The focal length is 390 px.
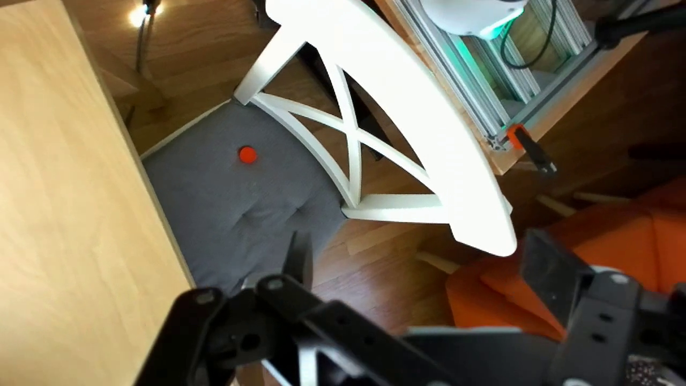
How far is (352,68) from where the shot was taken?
48.4 centimetres

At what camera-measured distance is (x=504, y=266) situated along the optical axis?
1.14m

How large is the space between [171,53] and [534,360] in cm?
130.5

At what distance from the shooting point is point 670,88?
5.869 ft

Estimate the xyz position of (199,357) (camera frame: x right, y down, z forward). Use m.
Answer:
(-0.032, 0.036, 0.086)

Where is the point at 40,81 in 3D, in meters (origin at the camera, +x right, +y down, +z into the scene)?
(-0.377, -0.141, 0.486)

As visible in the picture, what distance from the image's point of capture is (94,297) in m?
0.53

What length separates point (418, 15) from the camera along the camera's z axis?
576 mm

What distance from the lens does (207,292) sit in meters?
0.11

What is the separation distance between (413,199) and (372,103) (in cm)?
81.9

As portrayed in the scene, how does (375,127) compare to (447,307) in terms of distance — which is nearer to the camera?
(375,127)

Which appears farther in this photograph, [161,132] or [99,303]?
[161,132]

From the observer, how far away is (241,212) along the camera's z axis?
2.682 feet

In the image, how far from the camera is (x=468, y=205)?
513 millimetres

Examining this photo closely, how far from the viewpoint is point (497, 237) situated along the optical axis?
19.69 inches

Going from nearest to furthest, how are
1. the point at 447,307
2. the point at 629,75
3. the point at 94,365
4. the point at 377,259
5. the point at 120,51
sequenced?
1. the point at 94,365
2. the point at 120,51
3. the point at 377,259
4. the point at 447,307
5. the point at 629,75

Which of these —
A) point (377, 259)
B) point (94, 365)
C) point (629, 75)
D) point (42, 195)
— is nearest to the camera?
point (42, 195)

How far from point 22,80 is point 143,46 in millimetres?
754

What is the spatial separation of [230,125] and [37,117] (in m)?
0.34

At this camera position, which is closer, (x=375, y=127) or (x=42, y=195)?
(x=42, y=195)

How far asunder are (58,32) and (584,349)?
617 mm

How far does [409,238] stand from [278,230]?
77.4 centimetres

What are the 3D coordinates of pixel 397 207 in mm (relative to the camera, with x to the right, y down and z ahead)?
(91, 20, 685)
